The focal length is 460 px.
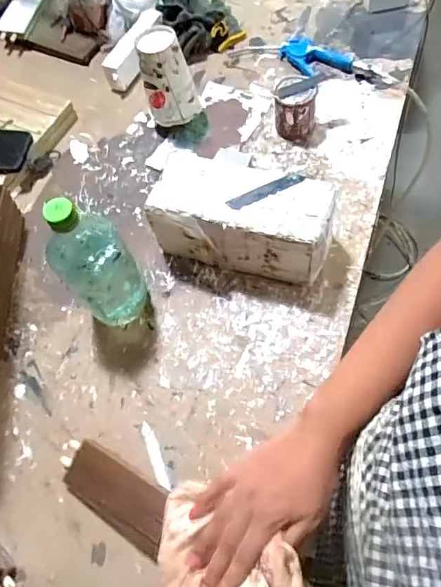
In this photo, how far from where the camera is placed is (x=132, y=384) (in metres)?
0.585

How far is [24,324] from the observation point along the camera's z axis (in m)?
0.643

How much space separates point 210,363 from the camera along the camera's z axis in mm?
586

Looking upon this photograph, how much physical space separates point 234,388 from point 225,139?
17.07 inches

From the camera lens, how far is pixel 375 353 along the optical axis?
417mm

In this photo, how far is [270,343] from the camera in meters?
0.587

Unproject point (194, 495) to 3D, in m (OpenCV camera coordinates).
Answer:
(-0.025, 0.201, 0.469)

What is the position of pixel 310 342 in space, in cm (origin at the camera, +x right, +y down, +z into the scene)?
(11.3, 6.2, 58.1)

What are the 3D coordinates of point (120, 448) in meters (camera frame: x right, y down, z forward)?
(-0.115, 0.178, 0.545)

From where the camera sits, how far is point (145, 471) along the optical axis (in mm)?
529

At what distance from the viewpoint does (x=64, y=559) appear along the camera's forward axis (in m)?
0.498

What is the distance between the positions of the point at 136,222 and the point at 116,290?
193mm

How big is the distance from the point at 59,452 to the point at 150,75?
547 millimetres

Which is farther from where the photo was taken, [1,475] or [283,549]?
[1,475]

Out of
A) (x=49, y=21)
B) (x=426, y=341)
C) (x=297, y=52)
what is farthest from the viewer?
(x=49, y=21)

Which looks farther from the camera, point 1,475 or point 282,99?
point 282,99

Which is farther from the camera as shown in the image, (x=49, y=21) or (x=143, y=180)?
(x=49, y=21)

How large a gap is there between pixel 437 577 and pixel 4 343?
1.849 feet

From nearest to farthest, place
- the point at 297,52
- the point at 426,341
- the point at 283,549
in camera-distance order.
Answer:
the point at 426,341, the point at 283,549, the point at 297,52

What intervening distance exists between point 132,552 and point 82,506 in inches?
2.90

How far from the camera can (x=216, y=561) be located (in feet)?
1.361

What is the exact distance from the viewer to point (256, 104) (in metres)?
0.809

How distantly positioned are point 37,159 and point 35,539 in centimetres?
55.9
